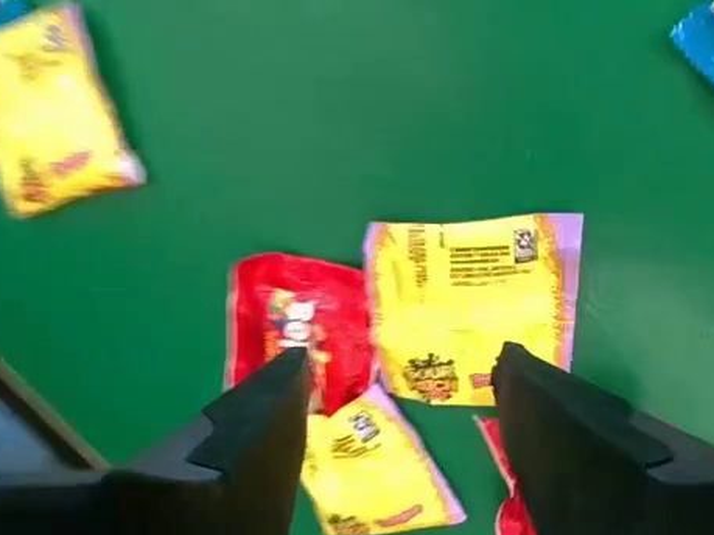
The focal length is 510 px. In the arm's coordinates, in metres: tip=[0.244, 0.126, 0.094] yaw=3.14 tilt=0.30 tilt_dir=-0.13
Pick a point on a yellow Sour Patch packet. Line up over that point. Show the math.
Yellow Sour Patch packet: pixel (472, 280)
Where the gripper would land: (460, 253)
Error right in the image ~ 0.005 m
Error up in the image ~ -0.011 m
Image right, in the arm's axes = (cos(yaw), sin(yaw)) = (cos(3.14), sin(3.14)) = (-1.000, 0.002)
Image up, in the arm's axes = (-sin(yaw), cos(yaw)) = (-0.002, -1.000)
Move = error right * image right + error up * image up = 0.005 * (-1.000, 0.002) + (-0.011) * (-0.002, -1.000) = (-0.005, 0.011) m
Goal = tip + move = (0.244, 0.126) + (-0.005, 0.011) = (0.239, 0.137) m
Length of the move = sqrt((-0.005)**2 + 0.011**2) = 0.012 m
Already lined up (within 0.02 m)? 0.012 < 0.02, so yes
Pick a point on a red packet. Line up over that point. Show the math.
Red packet: pixel (514, 526)
Where the gripper would land: (460, 253)
Error right in the image ~ 0.032 m
Error up in the image ~ -0.127 m
Image right, in the arm's axes = (cos(yaw), sin(yaw)) = (cos(3.14), sin(3.14)) = (-1.000, 0.002)
Image up, in the arm's axes = (-sin(yaw), cos(yaw)) = (-0.002, -1.000)
Move = error right * image right + error up * image up = 0.032 * (-1.000, 0.002) + (-0.127) * (-0.002, -1.000) = (-0.032, 0.127) m
Goal = tip + move = (0.244, 0.126) + (-0.032, 0.127) = (0.212, 0.253) m
Length of the move = sqrt((-0.032)**2 + 0.127**2) = 0.131 m
Already lined up (within 0.02 m)? 0.131 >= 0.02, so no
